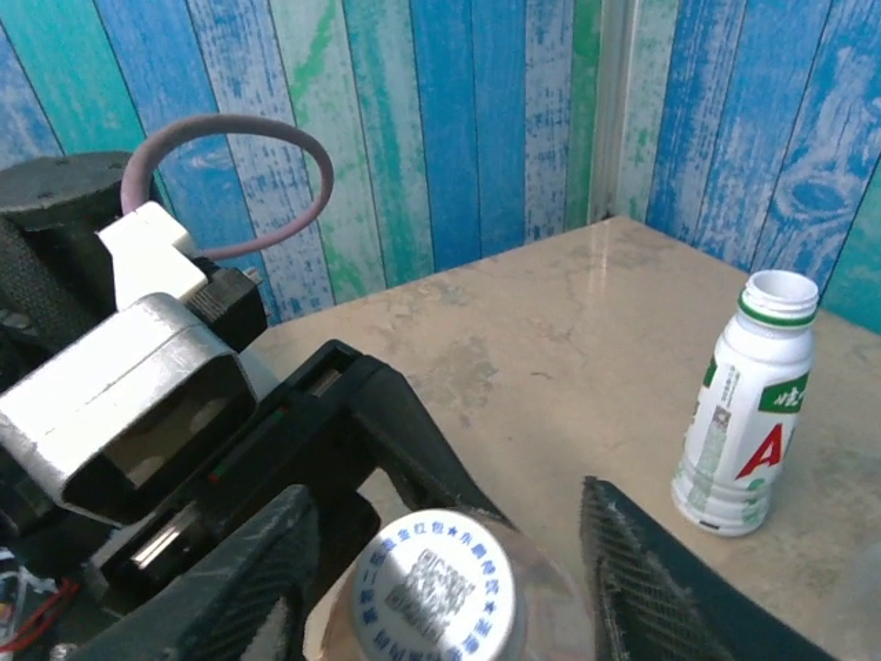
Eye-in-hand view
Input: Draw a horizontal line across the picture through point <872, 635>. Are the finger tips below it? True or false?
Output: false
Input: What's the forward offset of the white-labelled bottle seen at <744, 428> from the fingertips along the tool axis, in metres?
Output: approximately 0.20 metres
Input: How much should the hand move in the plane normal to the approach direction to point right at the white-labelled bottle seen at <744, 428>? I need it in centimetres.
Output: 19 centimetres to the right and 14 centimetres down
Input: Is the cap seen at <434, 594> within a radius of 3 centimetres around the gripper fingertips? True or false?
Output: true
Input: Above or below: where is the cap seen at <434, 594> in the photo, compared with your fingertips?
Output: below
